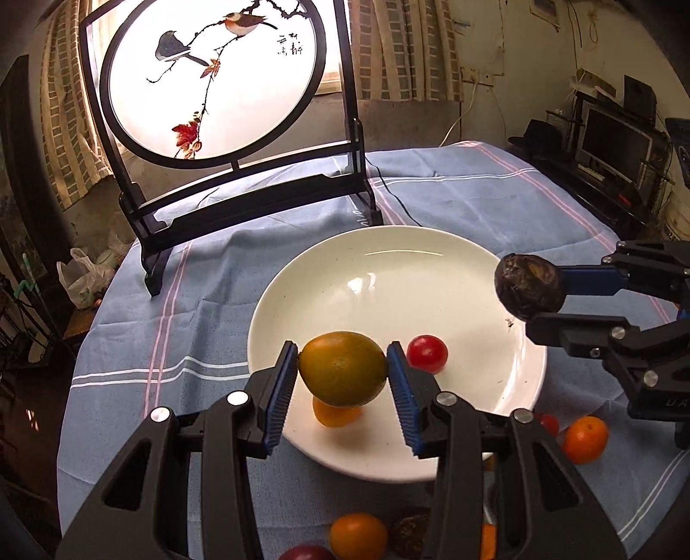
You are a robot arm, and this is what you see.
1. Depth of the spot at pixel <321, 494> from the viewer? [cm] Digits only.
14.2
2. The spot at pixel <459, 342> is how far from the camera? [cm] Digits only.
21.3
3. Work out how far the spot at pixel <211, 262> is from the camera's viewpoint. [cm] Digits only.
33.8
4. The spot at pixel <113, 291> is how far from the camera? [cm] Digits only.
31.6
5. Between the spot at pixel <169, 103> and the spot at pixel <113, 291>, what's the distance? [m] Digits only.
0.302
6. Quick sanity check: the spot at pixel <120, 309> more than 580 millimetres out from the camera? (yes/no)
No.
